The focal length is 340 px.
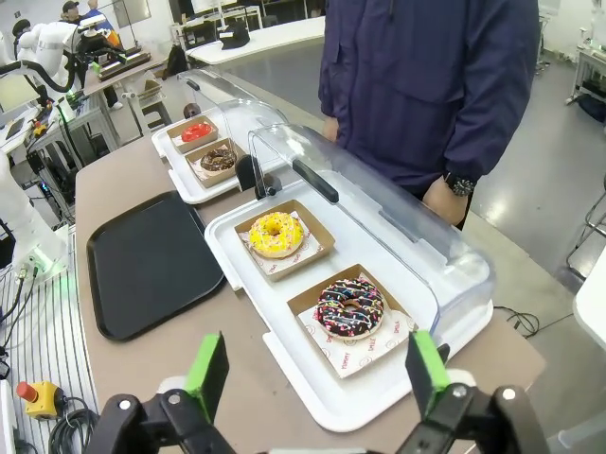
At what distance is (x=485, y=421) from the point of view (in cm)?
8.1

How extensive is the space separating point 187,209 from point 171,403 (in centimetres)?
67.3

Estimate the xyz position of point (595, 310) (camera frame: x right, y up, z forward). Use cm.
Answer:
(49.0, -12.9, 41.2)

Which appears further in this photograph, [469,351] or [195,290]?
[195,290]

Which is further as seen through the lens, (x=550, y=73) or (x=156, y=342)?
(x=550, y=73)

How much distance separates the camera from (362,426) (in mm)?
356

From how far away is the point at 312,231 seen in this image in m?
0.599

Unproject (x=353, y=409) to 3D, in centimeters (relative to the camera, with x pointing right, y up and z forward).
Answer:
(6.2, -21.7, 38.3)

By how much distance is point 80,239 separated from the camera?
2.291 feet

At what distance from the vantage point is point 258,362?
45.5cm

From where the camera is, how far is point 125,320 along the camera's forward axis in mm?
529

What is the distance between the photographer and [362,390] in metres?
0.402

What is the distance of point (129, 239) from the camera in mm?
674

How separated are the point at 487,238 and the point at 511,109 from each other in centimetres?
130.4

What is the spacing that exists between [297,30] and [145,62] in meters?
0.997

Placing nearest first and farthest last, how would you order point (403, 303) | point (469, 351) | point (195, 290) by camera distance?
point (469, 351), point (403, 303), point (195, 290)

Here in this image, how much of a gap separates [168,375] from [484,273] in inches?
17.55

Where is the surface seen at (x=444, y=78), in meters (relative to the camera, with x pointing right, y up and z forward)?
(0.241, 0.265, 0.508)

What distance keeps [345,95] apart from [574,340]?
1.415m

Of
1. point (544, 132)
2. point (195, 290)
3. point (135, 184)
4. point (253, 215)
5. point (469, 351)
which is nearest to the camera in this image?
point (469, 351)

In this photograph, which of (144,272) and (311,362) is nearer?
(311,362)

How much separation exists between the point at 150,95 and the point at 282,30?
44.48 inches

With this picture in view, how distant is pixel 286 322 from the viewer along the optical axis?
0.490 meters
